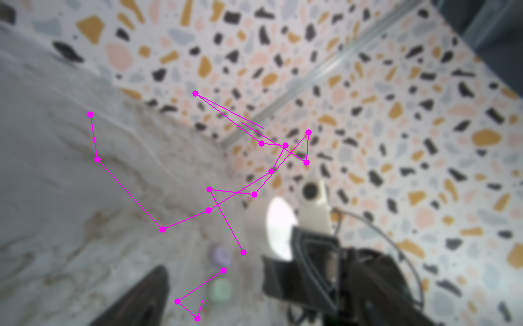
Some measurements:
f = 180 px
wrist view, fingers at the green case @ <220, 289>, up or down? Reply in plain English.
For the fingers to point right at the green case @ <220, 289>, the wrist-cam view says move down.
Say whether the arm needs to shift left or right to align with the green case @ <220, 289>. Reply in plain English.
Relative to the end effector, the green case @ <220, 289> falls on the left.
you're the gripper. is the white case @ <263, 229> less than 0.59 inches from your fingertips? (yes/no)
no
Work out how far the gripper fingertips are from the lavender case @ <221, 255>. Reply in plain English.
From the fingertips, the distance to the lavender case @ <221, 255> comes to 15.6 inches.
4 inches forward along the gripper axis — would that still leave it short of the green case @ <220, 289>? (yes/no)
yes
